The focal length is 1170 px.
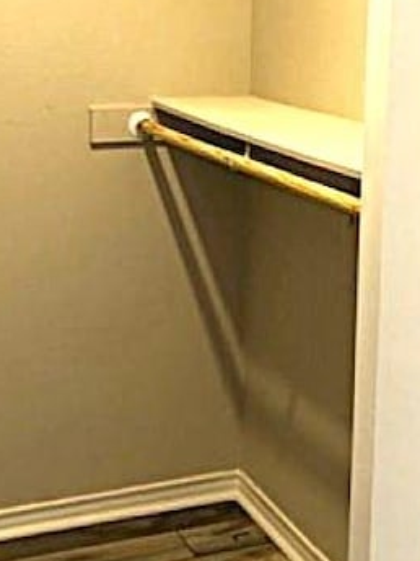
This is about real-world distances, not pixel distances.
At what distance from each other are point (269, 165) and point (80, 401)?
2.99ft

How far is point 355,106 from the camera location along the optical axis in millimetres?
2515

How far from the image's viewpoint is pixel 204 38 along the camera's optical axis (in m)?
2.92

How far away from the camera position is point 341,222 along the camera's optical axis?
8.58 feet

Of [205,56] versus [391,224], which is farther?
[205,56]

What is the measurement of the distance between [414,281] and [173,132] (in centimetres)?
150

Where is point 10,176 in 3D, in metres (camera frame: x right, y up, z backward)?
(-0.48, 0.25, -2.82)

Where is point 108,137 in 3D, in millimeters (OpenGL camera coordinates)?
(-252, 353, -2881)

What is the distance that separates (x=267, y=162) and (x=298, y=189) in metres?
0.26

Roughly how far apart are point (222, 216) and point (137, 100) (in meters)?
0.38

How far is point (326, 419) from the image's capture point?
2751mm

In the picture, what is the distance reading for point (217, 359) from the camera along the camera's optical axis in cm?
316

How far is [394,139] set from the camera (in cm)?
142

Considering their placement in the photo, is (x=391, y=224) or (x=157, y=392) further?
(x=157, y=392)

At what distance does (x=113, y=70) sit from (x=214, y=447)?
3.49 feet

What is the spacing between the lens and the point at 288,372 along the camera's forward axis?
2.92 metres

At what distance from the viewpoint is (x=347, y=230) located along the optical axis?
2.59 meters

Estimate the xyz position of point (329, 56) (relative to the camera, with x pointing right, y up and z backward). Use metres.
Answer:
(0.27, 0.50, -2.60)

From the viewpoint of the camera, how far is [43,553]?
2986 millimetres

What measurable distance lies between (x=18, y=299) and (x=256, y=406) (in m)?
0.70

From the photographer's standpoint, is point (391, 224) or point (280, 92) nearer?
point (391, 224)
